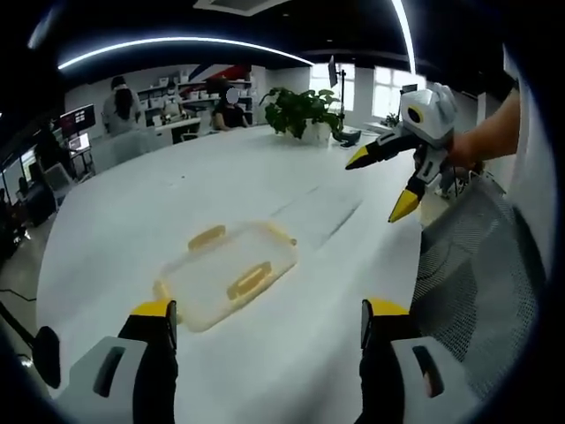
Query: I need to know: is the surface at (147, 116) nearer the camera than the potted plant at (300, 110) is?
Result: No
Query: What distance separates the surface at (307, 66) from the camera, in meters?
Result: 4.638 m
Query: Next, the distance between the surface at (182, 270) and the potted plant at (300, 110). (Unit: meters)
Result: 0.735 m
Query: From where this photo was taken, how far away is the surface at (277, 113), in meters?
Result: 0.733 m
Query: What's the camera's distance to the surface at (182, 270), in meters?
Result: 0.224 m
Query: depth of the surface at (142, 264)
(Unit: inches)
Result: 8.8 in
